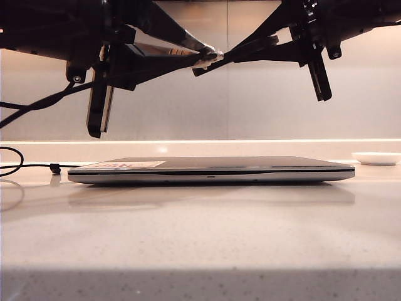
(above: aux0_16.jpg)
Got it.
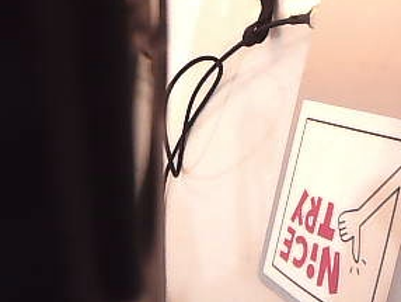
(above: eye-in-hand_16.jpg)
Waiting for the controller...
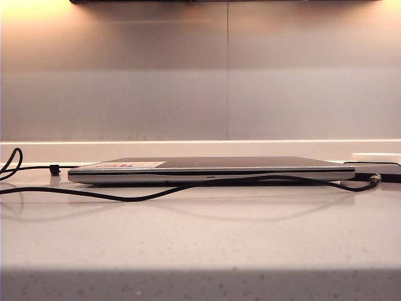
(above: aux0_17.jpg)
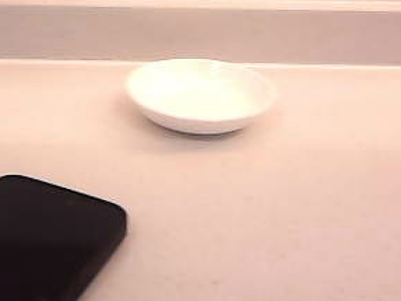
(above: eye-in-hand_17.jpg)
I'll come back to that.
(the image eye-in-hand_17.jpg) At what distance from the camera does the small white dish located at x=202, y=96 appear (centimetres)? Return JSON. {"estimate_cm": 46.8}
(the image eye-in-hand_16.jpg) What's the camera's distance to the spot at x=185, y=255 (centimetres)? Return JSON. {"estimate_cm": 47.6}
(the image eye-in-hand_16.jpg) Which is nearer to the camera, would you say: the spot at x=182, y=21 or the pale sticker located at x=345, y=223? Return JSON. {"estimate": "pale sticker located at x=345, y=223"}
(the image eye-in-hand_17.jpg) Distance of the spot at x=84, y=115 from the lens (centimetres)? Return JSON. {"estimate_cm": 43.7}
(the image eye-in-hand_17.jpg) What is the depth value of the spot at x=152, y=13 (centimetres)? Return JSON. {"estimate_cm": 50.9}
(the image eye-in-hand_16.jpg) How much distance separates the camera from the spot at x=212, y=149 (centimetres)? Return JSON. {"estimate_cm": 46.3}
